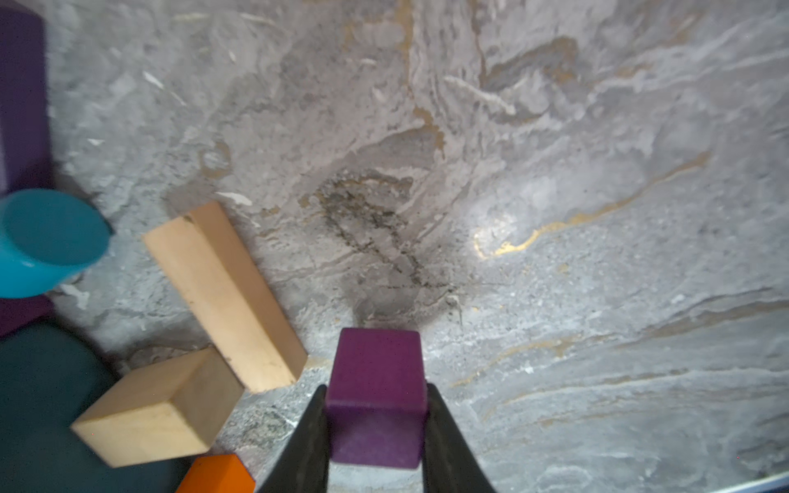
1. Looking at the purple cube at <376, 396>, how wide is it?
29 mm
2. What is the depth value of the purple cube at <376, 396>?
79 mm
